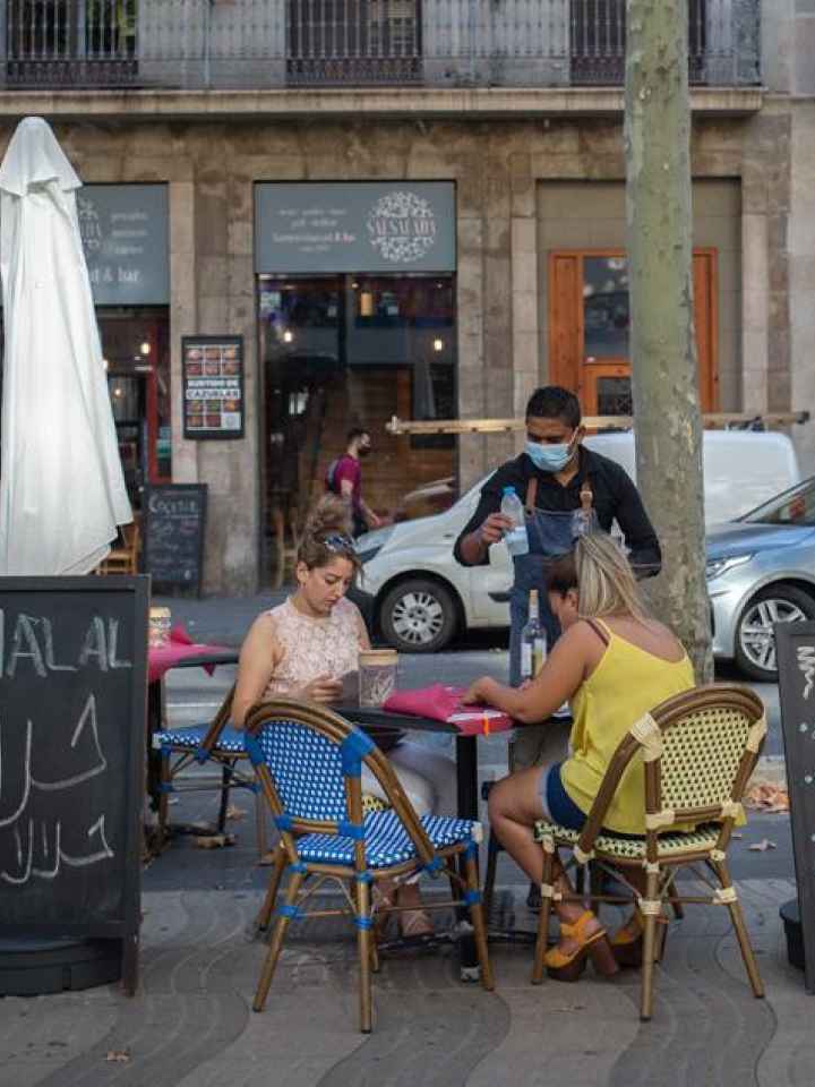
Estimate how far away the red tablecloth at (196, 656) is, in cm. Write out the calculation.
Opposite edges: (148, 666), (233, 651)
Real span ~ 37.0 cm
Span in the image = sqrt((233 - 148)**2 + (666 - 651)**2) = 86 px
Focal length ~ 2070 px
Distance = focal length * real span / span in the image = 2070 * 37.0 / 86 = 890.6 cm
